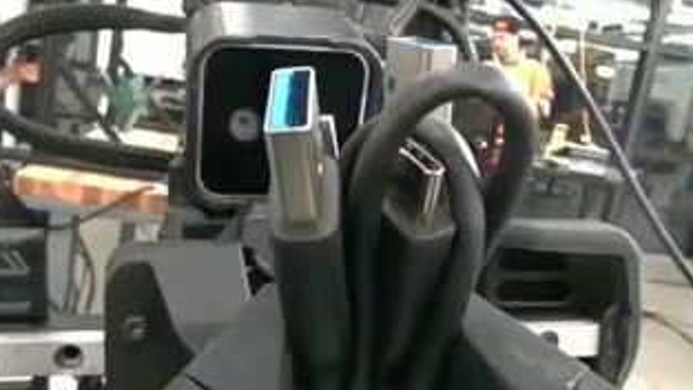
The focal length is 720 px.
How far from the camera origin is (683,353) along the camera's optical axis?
332.9cm

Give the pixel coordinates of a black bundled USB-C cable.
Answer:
(364, 284)

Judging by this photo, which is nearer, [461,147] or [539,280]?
[461,147]

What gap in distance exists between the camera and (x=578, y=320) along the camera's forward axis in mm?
194

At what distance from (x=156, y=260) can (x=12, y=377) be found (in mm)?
48

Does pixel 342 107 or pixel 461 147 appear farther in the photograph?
pixel 342 107

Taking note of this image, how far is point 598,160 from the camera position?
12.060ft

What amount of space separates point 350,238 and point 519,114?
2.4 centimetres

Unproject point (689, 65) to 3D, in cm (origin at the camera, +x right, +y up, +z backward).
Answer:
(218.0, 82.5, -473.6)

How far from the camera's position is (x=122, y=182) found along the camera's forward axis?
4.939 ft

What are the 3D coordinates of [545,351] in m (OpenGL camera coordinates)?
(0.022, -0.017, -0.082)

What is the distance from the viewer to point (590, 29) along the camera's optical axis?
4.394m

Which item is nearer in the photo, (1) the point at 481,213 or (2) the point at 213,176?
(1) the point at 481,213

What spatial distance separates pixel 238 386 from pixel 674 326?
3994 millimetres

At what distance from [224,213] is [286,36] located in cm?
4.8

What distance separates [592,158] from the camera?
3.679 metres

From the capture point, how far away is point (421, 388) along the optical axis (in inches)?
3.69

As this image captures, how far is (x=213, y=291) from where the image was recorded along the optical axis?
0.492 feet
